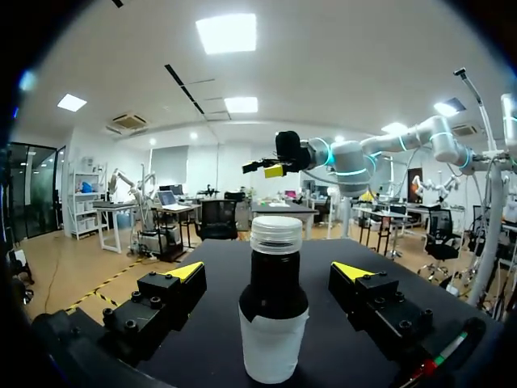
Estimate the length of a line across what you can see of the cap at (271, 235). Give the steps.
Physical size ≈ 3.7 cm
Endpoints: (251, 235), (301, 235)
Size in the image = 301 - 251 = 50 px
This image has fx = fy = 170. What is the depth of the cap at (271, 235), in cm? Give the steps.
Distance = focal length * physical size / size in the image = 170 * 3.7 / 50 = 12.6 cm
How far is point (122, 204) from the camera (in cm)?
206.7
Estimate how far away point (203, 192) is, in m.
3.865
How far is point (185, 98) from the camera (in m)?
2.076
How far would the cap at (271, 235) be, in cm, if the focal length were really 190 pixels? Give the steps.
Distance = focal length * physical size / size in the image = 190 * 3.7 / 50 = 14.1 cm
